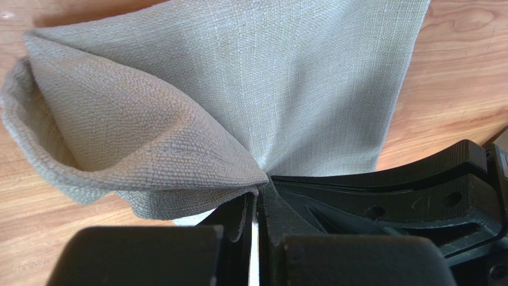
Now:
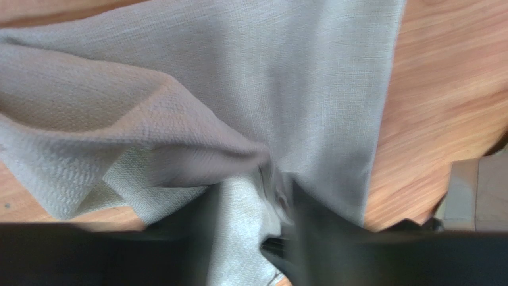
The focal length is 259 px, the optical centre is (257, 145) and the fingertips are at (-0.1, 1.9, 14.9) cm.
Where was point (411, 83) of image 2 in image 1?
[423, 96]
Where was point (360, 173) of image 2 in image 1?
[368, 157]
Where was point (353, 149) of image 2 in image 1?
[365, 135]
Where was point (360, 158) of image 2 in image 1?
[371, 143]
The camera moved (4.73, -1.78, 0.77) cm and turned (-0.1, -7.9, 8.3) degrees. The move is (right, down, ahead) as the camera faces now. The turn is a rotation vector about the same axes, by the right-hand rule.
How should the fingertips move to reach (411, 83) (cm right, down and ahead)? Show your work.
In image 1: (423, 96)
Lens distortion: small
With the camera's turn undone = (423, 96) rotated by (0.1, 7.9, -8.3) degrees = (468, 62)
Disparity in x = 468 - 411 = 57 px
Pixels from centre = 468 - 257 = 211 px
Depth = (focal length × move right - pixels from centre × move ahead) / disparity = (259 × 4.73 - 211 × 0.77) / 57 = (1225.07 - 162.47) / 57 = 1062.6 / 57 = 18.6 cm
Right of the camera ≈ 11.2 cm
Down from the camera ≈ -4.6 cm
From the fingertips = (right, down, depth) - fingertips = (11.2, -4.6, 18.6) - (-0.1, 1.9, 14.9) = (11.3, -6.5, 3.7) cm
Between the fingers? no
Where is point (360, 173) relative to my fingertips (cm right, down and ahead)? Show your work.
In image 1: (368, 157)
Lens distortion: small
With the camera's turn undone = (368, 157) rotated by (0.1, 7.9, -8.3) degrees = (414, 137)
Disparity in x = 414 - 360 = 54 px
Pixels from centre = 414 - 257 = 157 px
Depth = (focal length × move right - pixels from centre × move ahead) / disparity = (259 × 4.73 - 157 × 0.77) / 54 = (1225.07 - 120.89) / 54 = 1104.18 / 54 = 20.4 cm
Right of the camera = (x - centre x) × depth / focal length = (360 - 257) × 20.4 / 259 = 8.1 cm
Down from the camera = (y - centre y) × depth / focal length = (173 - 145) × 20.4 / 259 = 2.2 cm
From the fingertips = (right, down, depth) - fingertips = (8.1, 2.2, 20.4) - (-0.1, 1.9, 14.9) = (8.2, 0.3, 5.5) cm
Between the fingers? no
